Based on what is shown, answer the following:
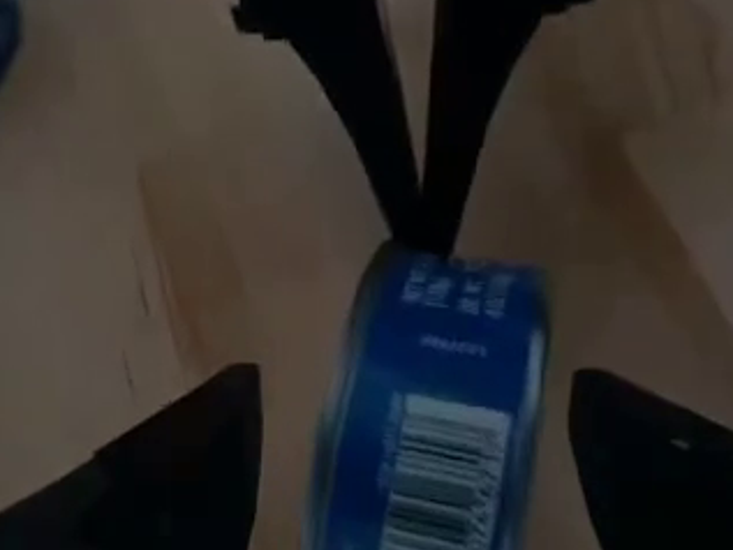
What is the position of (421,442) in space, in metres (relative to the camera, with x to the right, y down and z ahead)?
(0.010, 0.029, 0.131)

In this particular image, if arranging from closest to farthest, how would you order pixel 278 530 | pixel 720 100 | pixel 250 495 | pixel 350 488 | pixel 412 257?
pixel 250 495, pixel 350 488, pixel 412 257, pixel 278 530, pixel 720 100

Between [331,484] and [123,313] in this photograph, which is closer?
[331,484]

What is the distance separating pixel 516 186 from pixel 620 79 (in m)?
0.048

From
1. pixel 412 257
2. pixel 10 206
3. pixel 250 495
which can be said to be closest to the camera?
pixel 250 495

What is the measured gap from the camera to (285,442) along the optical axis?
0.672ft

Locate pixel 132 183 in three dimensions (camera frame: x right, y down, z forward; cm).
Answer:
(-7.6, -3.0, 24.2)

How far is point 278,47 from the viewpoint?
253mm

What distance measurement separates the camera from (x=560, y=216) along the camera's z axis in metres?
0.216

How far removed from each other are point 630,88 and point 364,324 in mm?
135

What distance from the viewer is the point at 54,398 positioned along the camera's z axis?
22.0 cm

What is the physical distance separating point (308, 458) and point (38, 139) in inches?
5.76

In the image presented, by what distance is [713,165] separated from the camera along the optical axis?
215 mm

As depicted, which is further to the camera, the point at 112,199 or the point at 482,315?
the point at 112,199

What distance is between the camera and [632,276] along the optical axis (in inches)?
8.15

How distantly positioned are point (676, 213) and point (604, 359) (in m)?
0.048

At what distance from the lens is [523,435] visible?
0.429 feet

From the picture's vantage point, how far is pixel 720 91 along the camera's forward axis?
0.223 metres

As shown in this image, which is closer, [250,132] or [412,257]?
[412,257]

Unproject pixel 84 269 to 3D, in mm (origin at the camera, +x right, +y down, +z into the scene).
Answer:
(-89, -2, 234)

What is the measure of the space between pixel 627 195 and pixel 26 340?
7.28 inches

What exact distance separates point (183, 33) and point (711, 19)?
174 mm

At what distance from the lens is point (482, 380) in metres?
0.133
